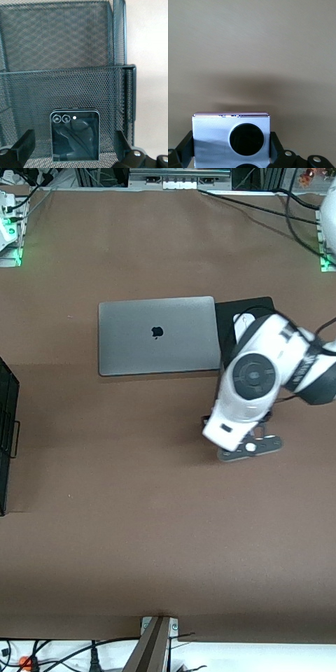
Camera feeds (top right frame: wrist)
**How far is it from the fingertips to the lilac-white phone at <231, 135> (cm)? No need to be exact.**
4 cm

